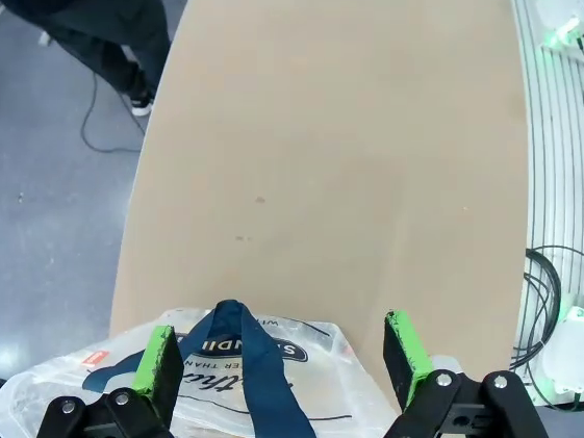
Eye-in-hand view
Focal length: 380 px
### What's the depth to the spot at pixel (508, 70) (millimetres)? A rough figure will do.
546 mm

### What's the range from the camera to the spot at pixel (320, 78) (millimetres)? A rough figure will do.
542 mm

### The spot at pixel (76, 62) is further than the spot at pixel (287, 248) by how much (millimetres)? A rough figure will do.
1037 mm

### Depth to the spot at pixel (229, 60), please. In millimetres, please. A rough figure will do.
548 mm

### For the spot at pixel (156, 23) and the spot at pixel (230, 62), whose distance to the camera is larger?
The spot at pixel (156, 23)

